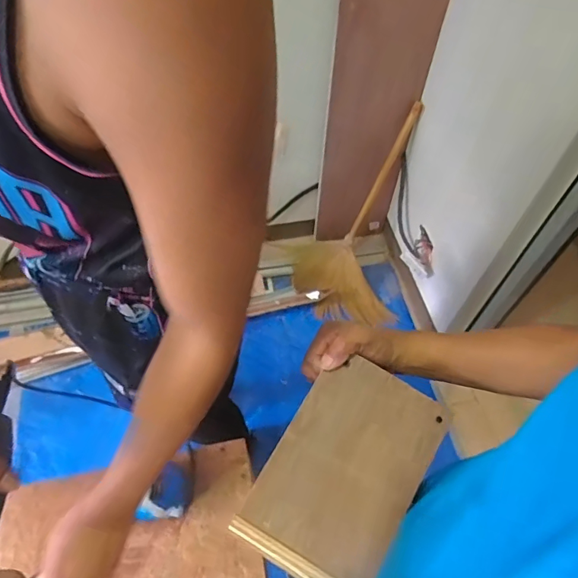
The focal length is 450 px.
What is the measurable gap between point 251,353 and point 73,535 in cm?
105.1

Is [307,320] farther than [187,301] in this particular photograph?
Yes

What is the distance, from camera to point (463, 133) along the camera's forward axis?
4.480 feet

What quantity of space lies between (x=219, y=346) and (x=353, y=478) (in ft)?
0.614

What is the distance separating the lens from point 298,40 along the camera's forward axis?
1.221m

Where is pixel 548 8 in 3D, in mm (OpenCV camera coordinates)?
(473, -505, 813)

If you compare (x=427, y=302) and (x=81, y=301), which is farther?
(x=427, y=302)

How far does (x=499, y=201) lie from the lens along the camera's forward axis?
1470 mm

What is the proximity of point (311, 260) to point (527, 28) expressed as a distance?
1102 mm

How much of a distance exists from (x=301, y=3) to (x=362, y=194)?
2.500 ft

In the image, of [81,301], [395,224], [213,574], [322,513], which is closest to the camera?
[322,513]

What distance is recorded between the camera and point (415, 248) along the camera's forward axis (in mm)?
1560

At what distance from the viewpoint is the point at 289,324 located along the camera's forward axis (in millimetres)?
1667

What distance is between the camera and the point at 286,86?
1.355 meters

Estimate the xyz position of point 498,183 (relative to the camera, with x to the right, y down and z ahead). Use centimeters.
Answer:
(67.4, -33.5, 141.4)

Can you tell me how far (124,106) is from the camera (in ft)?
0.806

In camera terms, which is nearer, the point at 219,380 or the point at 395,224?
the point at 219,380

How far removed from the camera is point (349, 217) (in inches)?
72.00

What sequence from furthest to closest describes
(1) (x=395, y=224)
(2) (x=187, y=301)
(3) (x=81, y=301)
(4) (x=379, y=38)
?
1. (1) (x=395, y=224)
2. (4) (x=379, y=38)
3. (3) (x=81, y=301)
4. (2) (x=187, y=301)

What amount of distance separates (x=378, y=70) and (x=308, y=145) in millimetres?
319

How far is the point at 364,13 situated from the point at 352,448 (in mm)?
1104

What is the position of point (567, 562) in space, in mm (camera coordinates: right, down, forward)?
(135, 133, 202)

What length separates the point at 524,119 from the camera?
1178 millimetres
